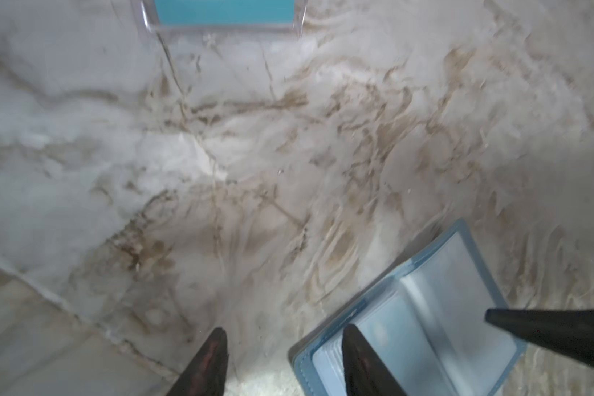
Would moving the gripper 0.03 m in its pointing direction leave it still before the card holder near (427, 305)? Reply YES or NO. YES.
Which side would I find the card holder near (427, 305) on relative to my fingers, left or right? Looks like right.
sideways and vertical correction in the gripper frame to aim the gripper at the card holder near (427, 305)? Move the gripper 0.097 m to the right and 0.043 m down.
